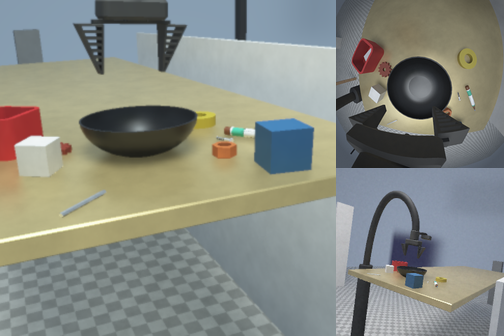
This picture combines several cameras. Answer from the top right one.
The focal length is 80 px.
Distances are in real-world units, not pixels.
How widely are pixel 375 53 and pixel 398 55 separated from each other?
77 millimetres

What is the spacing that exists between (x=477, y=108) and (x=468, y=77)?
0.496 ft

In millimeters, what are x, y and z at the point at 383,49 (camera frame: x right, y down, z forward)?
(-136, -125, 237)

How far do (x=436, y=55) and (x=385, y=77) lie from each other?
7.73 inches

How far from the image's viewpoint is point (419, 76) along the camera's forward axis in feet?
0.793

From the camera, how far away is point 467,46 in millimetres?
202

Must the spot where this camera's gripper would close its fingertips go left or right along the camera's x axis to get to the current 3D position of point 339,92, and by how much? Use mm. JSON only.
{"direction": "left", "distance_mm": 2602}

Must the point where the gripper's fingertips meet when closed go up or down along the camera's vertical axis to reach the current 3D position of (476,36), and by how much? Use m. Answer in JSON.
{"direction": "up", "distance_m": 0.225}

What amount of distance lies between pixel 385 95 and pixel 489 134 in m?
2.689

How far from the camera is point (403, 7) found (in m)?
0.190

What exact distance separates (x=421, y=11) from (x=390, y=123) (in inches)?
19.75

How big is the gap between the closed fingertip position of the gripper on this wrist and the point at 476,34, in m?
0.336

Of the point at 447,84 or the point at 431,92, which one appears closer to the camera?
the point at 447,84

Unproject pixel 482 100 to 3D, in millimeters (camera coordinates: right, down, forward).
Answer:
(263, 72, 235)

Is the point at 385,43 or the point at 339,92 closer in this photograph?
the point at 385,43

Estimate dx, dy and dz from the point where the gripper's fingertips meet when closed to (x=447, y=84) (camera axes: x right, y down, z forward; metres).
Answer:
(0.101, -0.045, 0.070)

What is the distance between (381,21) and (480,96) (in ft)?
1.683

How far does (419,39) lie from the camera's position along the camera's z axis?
219mm

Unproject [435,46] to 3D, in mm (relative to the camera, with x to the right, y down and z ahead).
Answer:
(48, -118, 219)

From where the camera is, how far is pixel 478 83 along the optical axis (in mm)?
224

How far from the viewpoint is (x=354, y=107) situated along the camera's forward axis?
138.6 centimetres

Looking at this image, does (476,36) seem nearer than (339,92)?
Yes

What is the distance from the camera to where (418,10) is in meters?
0.190

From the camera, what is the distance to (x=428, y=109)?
0.241m

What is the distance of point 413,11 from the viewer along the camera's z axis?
193 mm
